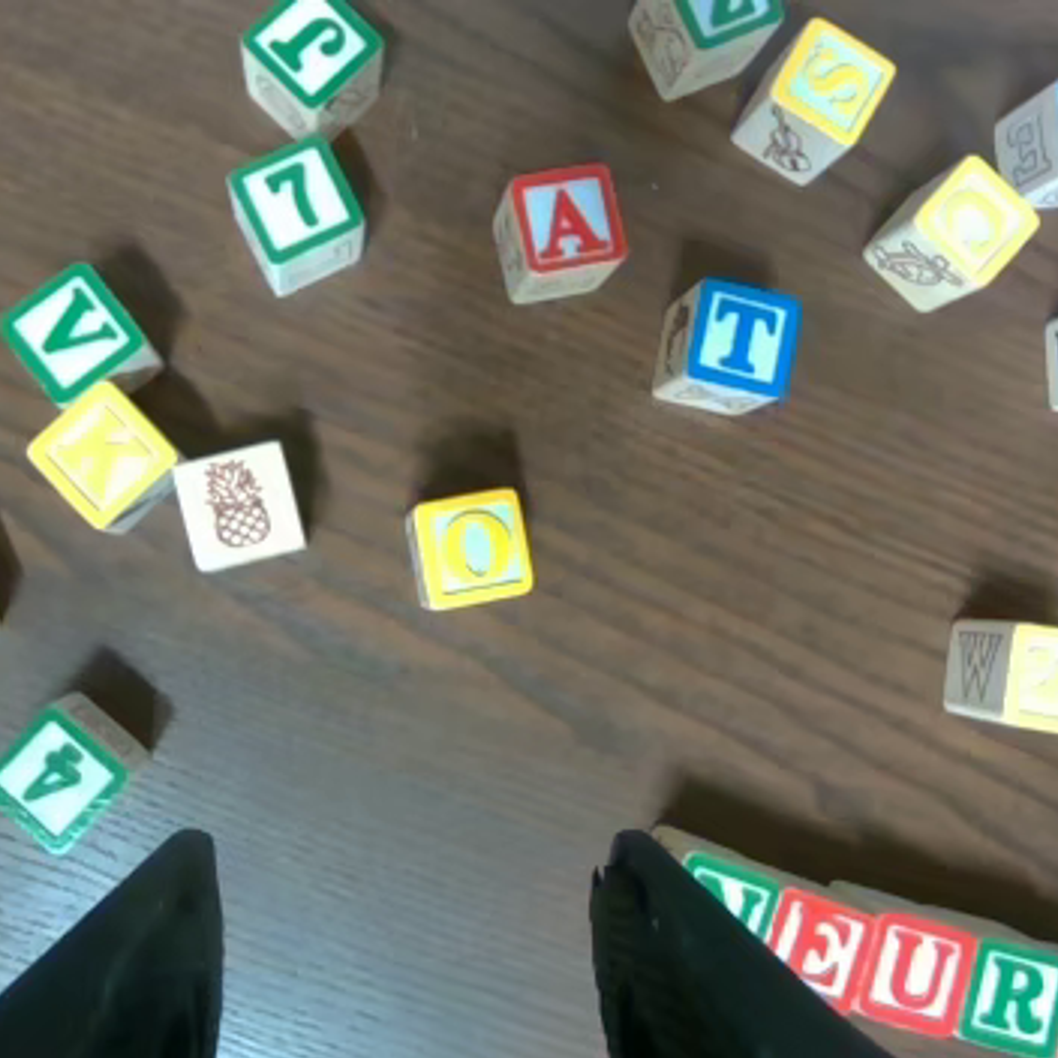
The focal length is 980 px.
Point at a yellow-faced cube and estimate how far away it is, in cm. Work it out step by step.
Position in the image: (470, 527)
Endpoints: (416, 560), (528, 539)
Span in pixels = √((528 - 416)² + (560 - 539)²) = 114 px
Physical span ≈ 3.2 cm
Distance = focal length × physical span / span in pixels = 980 × 3.2 / 114 = 27.5 cm
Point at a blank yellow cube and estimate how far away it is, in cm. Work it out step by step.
Position in the image: (103, 455)
Endpoints: (62, 411), (150, 506)
Span in pixels = √((150 - 62)² + (506 - 411)²) = 129 px
Physical span ≈ 3.4 cm
Distance = focal length × physical span / span in pixels = 980 × 3.4 / 129 = 25.8 cm
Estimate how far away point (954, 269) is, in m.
0.288
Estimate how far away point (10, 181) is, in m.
0.297
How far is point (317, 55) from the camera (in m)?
0.275
